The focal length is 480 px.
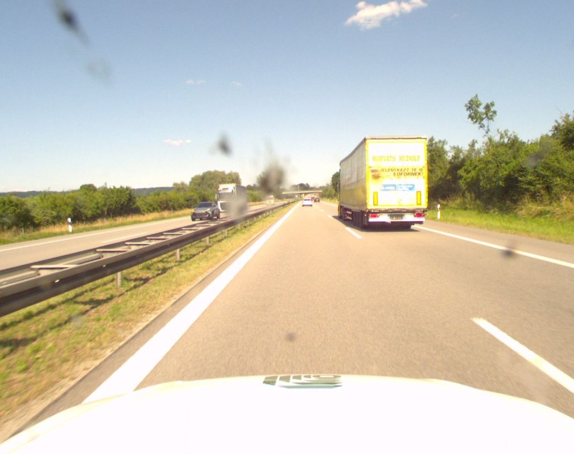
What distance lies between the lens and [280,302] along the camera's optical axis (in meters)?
7.12

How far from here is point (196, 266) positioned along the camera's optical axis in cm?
1086

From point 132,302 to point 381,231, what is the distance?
15.1 meters

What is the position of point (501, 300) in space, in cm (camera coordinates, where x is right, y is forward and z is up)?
(310, 692, -103)

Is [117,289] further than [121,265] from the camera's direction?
Yes

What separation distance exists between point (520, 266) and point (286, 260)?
17.3 feet

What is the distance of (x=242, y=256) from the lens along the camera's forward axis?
1269 cm

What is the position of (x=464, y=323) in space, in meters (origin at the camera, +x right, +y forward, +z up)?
(2.11, 5.73, -1.12)

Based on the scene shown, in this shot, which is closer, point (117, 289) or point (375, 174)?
point (117, 289)

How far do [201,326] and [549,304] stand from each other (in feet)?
15.4

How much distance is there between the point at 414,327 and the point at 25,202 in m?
44.3

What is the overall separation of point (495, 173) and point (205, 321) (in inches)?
1126

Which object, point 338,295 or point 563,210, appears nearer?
point 338,295

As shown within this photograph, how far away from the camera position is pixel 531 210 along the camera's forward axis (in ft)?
80.4

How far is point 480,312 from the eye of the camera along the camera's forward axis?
241 inches

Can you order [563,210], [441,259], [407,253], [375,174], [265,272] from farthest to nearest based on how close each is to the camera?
[563,210] > [375,174] > [407,253] > [441,259] > [265,272]

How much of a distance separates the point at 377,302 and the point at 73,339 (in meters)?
3.97

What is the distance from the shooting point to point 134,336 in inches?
220

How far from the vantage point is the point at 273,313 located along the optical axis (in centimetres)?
643

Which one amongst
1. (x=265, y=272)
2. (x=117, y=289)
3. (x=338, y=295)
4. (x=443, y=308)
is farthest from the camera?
(x=265, y=272)

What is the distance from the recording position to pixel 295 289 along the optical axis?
798 centimetres

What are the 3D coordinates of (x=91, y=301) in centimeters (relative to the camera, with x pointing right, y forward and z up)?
(-295, 735, -109)

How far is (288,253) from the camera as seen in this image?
43.3 feet
